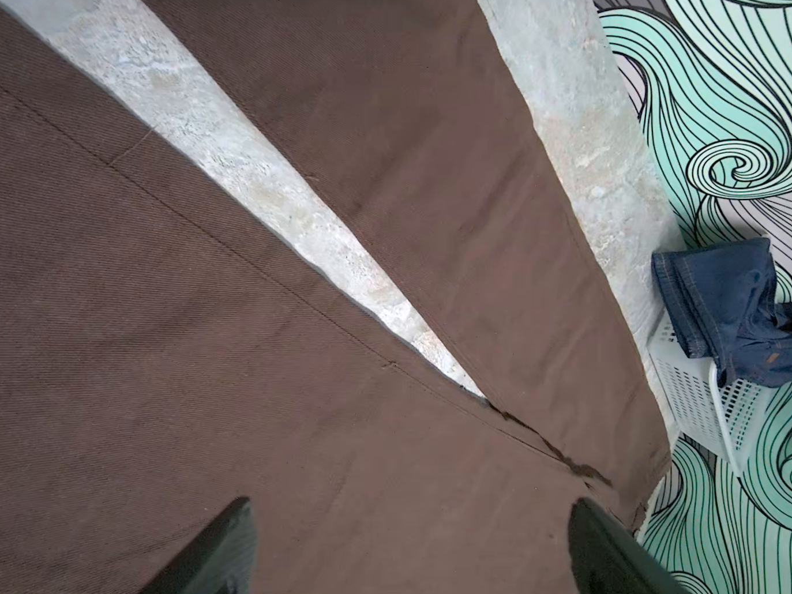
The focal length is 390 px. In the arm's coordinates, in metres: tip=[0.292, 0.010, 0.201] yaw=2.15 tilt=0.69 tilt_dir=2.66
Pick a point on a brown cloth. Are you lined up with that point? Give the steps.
Brown cloth: at (341, 37)
Spot straight below the gripper: (228, 340)
Gap right in the image ~ 0.083 m
Gap up in the image ~ 0.187 m
Image right, in the arm's axes = (cos(yaw), sin(yaw)) = (cos(2.15), sin(2.15)) = (-0.547, 0.837)
Image up, in the arm's axes = (-sin(yaw), cos(yaw)) = (-0.837, -0.547)
Move = gap right * image right + gap up * image up = 0.083 * (-0.547, 0.837) + 0.187 * (-0.837, -0.547) = (-0.202, -0.033) m
Goal = tip + move = (0.292, 0.010) + (-0.202, -0.033) = (0.090, -0.023) m
Distance to move = sqrt((-0.202)**2 + (-0.033)**2) = 0.205 m
Lined up (within 0.02 m)? 0.205 >= 0.02, so no
